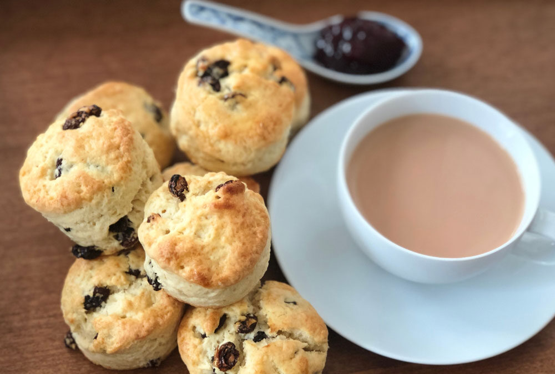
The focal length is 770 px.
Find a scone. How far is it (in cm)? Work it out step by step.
Position in the image: (91, 179)
Edges: (74, 113), (111, 253)
Apparent size = sqrt((111 - 74)**2 + (253 - 113)**2) = 145 px
Actual size ~ 6.2 cm
Depth = focal length * actual size / apparent size = 770 * 6.2 / 145 = 32.9 cm
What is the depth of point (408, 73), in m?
0.467
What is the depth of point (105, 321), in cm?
32.8
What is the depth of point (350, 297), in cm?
36.2
